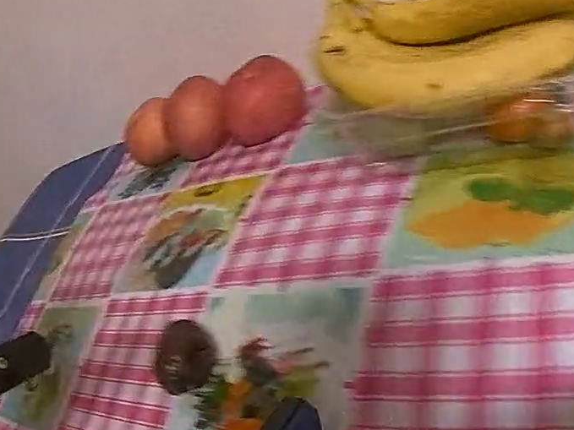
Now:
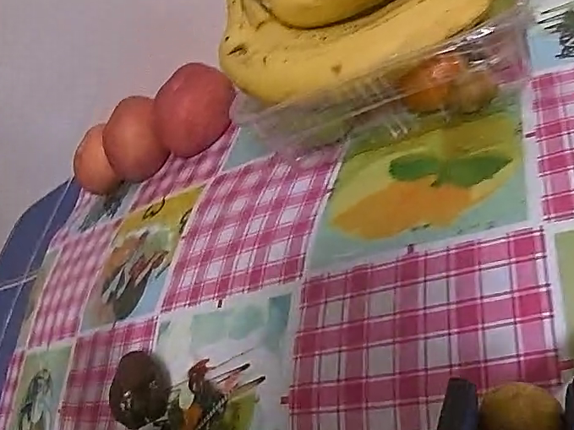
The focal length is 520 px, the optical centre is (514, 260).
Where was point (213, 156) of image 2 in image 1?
[276, 149]
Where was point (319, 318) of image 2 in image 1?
[390, 314]
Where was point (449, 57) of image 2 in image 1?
[537, 95]
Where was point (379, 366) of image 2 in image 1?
[448, 363]
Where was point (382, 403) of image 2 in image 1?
[449, 397]
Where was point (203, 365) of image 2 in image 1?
[258, 343]
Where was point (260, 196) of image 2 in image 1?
[331, 193]
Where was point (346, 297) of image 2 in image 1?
[418, 298]
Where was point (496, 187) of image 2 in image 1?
[572, 218]
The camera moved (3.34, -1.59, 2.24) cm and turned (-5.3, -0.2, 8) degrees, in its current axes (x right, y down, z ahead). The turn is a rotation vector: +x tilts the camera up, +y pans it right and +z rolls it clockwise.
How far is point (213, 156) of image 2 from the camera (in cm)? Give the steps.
Match in image 1: (276, 149)
Lens distortion: too large to triangulate
Estimated depth ≈ 36.6 cm
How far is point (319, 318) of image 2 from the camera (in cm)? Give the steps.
Match in image 1: (390, 314)
Lens distortion: too large to triangulate
Estimated depth ≈ 22.7 cm
